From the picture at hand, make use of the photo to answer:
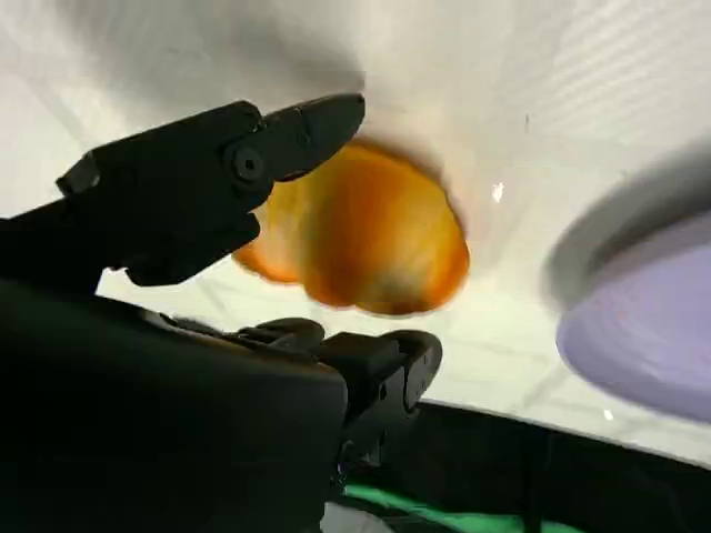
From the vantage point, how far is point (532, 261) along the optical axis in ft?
0.600

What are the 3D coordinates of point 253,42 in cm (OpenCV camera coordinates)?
(-3.0, -6.8, 12.8)

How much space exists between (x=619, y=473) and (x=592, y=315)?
65.5 cm

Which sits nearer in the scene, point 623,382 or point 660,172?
point 660,172

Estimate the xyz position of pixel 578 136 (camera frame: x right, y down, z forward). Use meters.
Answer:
(0.064, -0.039, 0.124)

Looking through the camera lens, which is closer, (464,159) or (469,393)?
(464,159)

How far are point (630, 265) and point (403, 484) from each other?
0.671m

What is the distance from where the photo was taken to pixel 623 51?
3.95 inches

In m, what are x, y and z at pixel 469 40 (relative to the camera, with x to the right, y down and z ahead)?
(0.029, -0.058, 0.109)

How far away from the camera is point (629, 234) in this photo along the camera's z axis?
152 millimetres

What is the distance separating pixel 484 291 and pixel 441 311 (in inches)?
1.58

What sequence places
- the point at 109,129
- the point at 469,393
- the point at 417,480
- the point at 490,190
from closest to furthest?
the point at 490,190 → the point at 109,129 → the point at 469,393 → the point at 417,480

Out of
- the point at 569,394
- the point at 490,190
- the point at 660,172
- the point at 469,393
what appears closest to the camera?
the point at 660,172

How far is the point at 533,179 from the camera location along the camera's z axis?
14.3 cm

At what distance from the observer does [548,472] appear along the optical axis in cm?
67.9

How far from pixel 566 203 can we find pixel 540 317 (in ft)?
0.304

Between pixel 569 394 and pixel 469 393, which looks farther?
pixel 469 393

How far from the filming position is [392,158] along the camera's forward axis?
149mm

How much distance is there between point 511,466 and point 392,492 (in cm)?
19.6

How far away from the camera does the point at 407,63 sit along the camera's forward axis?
0.120 meters

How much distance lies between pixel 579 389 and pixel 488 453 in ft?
1.511

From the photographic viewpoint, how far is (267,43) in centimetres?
12.7

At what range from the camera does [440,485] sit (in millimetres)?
697
